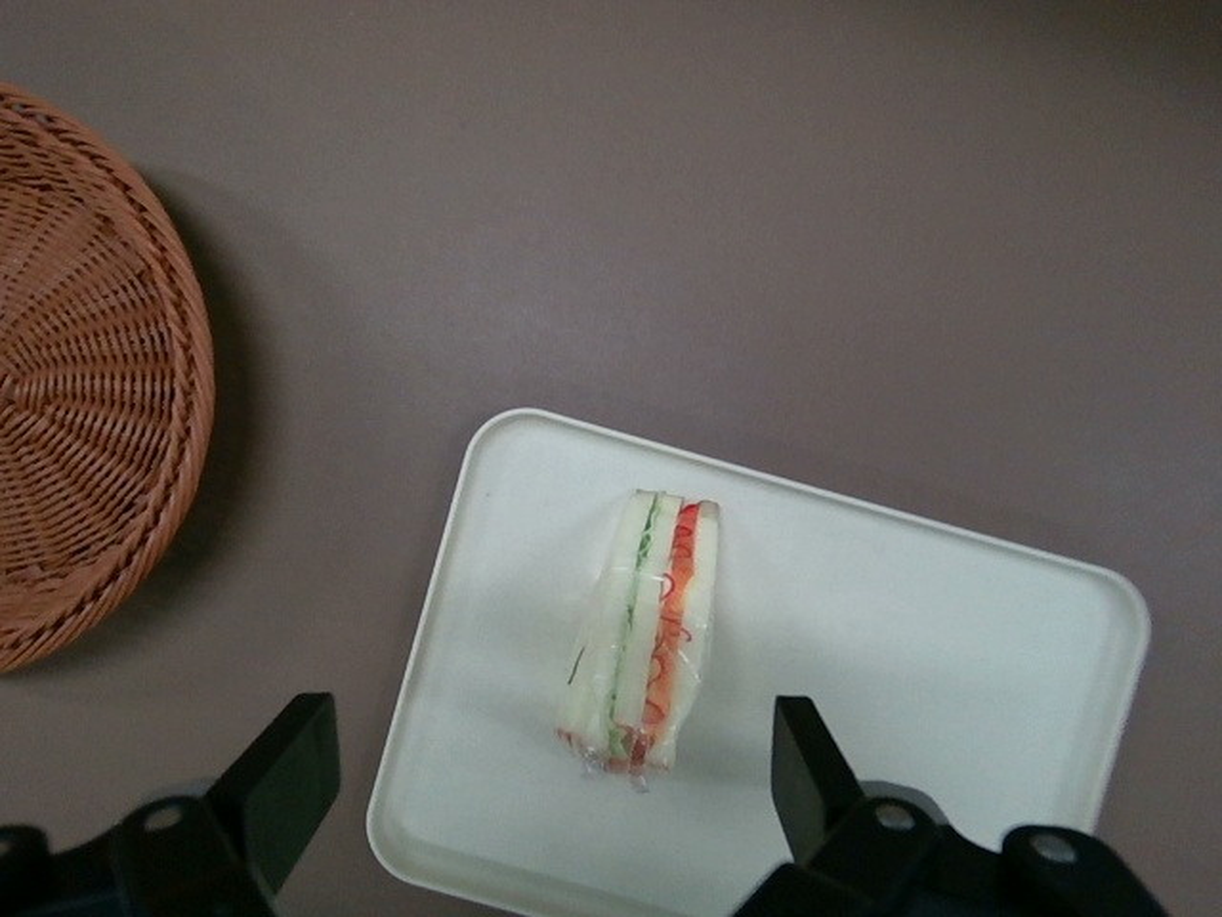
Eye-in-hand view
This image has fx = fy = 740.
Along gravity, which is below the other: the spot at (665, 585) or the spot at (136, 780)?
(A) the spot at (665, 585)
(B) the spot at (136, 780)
B
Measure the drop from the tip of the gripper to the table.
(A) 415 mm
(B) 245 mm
B
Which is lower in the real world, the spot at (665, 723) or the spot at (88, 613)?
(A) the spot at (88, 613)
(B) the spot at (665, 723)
A
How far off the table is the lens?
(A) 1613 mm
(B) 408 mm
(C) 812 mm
B
